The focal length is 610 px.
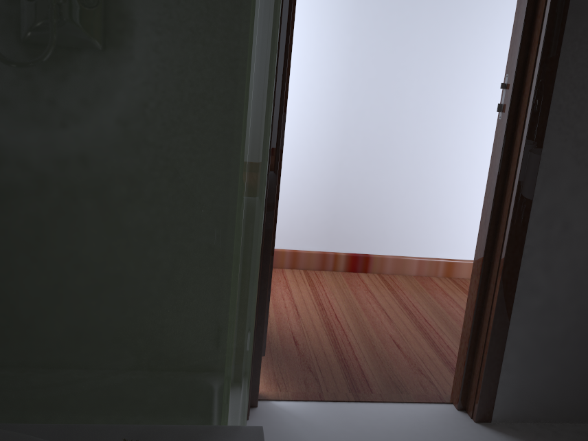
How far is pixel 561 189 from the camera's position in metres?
1.84

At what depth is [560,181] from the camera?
6.01 ft

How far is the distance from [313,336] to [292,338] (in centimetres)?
10

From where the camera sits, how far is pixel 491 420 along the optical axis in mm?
1999

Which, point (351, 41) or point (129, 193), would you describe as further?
point (351, 41)

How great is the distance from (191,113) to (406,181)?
2610 mm

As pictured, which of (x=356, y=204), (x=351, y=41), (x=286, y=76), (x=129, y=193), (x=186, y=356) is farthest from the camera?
(x=356, y=204)

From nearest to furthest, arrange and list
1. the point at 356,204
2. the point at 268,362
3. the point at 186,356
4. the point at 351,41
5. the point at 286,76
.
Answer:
the point at 186,356
the point at 286,76
the point at 268,362
the point at 351,41
the point at 356,204

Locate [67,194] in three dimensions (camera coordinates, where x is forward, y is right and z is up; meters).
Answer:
(0.95, -0.35, 0.04)

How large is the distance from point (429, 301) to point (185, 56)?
2.45 metres

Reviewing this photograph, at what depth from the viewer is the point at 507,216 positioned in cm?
186

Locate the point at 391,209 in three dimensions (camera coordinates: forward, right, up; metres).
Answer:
(3.45, 0.56, 0.06)

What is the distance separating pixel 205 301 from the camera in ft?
3.31

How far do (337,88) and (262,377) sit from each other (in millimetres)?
1711

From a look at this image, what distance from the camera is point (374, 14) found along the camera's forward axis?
10.5 feet

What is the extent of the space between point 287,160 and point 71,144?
2422mm

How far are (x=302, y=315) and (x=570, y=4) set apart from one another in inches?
65.8

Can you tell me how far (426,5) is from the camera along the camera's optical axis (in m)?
3.21

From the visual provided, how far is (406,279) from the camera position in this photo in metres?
3.46

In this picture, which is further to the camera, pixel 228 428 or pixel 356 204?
pixel 356 204

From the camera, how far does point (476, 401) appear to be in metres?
1.99

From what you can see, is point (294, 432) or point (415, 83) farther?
point (415, 83)

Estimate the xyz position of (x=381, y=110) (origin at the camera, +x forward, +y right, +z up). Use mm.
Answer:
(3316, 478, 601)
